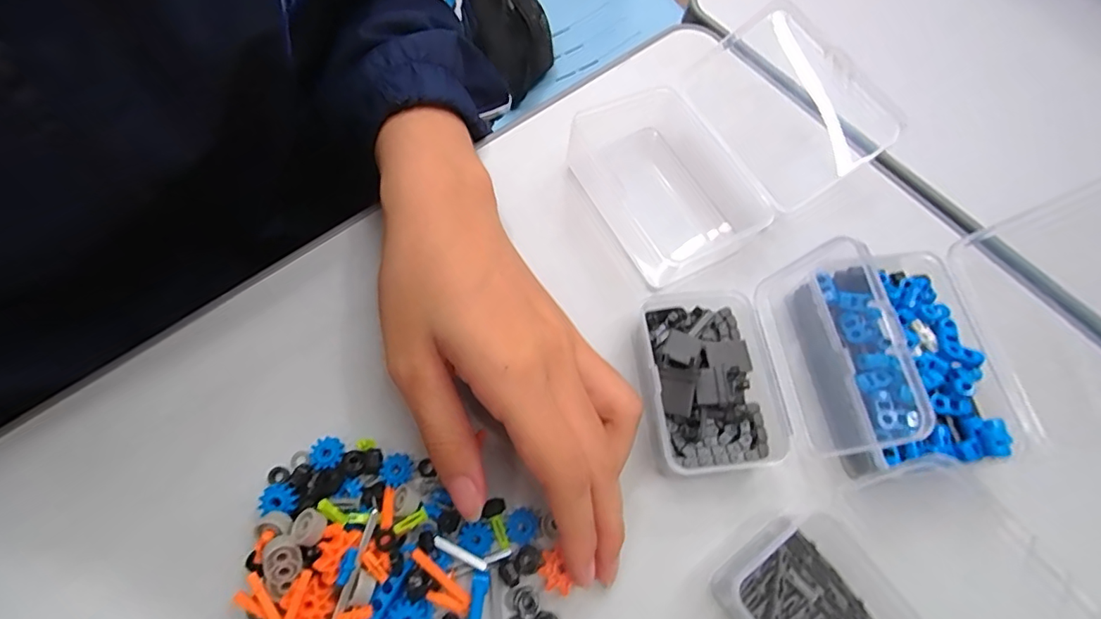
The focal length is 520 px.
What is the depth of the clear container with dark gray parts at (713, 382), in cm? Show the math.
Endpoints: (712, 291), (712, 473)
True size ≈ 7.9 cm
Size in pixels = 473 − 291 = 182 px
Distance = focal length × true size ÷ size in pixels = 520 × 7.9 ÷ 182 = 22.6 cm
